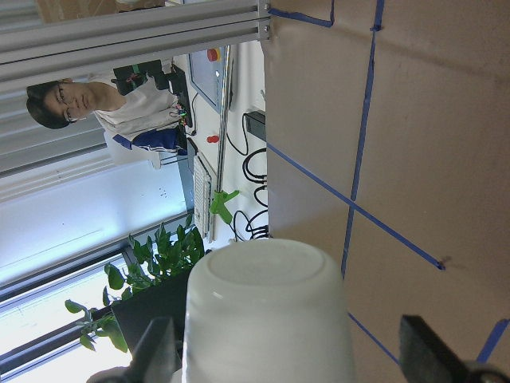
To line the gripper up with the cup at 267,320, it needs to move 8 millimeters left.
Looking through the wrist camera, the vertical separation between the gripper's forward line and the cup at 267,320 is 24 millimeters up.
